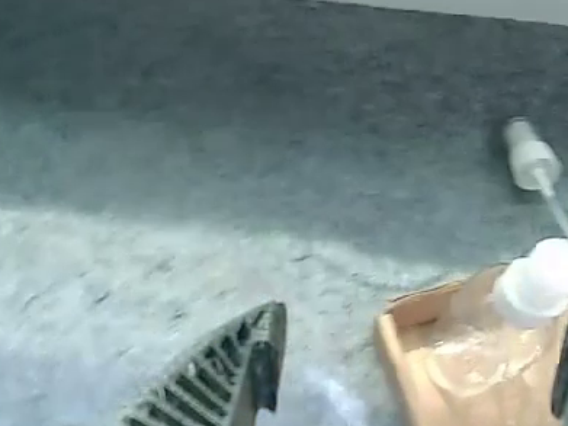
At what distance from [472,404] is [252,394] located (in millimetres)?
228

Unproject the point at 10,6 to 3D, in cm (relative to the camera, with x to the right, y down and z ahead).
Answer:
(-16.9, -12.8, 42.4)

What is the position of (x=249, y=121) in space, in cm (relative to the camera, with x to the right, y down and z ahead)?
(-2.0, -5.3, 38.4)

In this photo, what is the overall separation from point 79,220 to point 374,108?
6.95 inches

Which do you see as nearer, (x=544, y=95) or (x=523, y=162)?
(x=523, y=162)

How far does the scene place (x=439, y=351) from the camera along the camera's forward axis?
32.4cm

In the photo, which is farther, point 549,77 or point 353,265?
point 549,77

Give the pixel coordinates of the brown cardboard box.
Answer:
[411,381]

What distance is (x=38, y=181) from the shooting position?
0.37 metres

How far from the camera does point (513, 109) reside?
38.3 cm

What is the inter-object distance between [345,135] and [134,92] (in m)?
0.13

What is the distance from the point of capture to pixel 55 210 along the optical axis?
0.36 metres

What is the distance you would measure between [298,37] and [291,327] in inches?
7.26

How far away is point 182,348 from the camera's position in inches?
12.99

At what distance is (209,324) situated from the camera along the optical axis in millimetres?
334

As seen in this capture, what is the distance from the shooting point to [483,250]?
1.137 ft

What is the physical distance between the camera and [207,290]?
34.2 centimetres

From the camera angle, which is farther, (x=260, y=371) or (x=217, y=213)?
(x=217, y=213)
